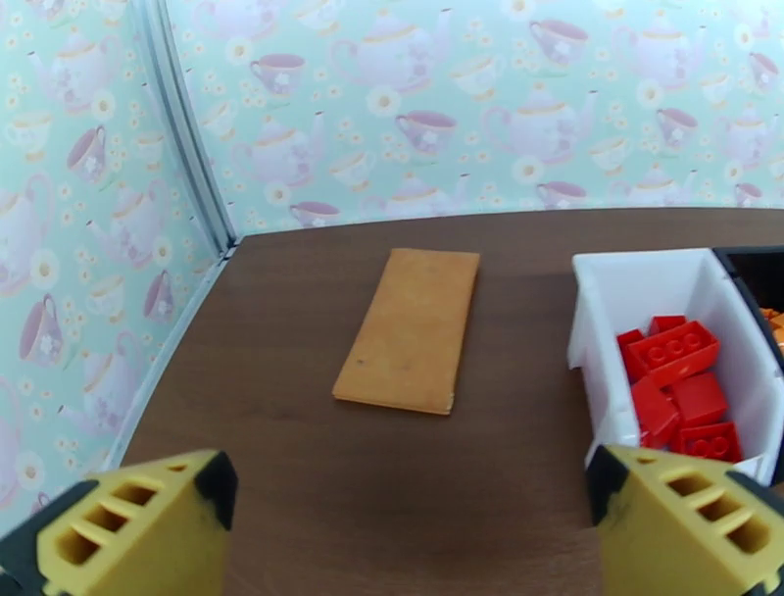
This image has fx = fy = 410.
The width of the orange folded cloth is 8 cm.
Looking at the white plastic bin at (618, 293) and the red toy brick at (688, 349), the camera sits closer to the red toy brick.
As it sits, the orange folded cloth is 2 cm tall.
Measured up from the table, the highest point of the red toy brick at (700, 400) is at 3 cm.
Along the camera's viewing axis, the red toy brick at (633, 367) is 23 cm out.
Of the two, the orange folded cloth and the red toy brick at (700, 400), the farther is the orange folded cloth.
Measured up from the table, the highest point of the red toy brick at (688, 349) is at 5 cm.
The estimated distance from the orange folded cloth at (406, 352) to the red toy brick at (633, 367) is 17 cm.
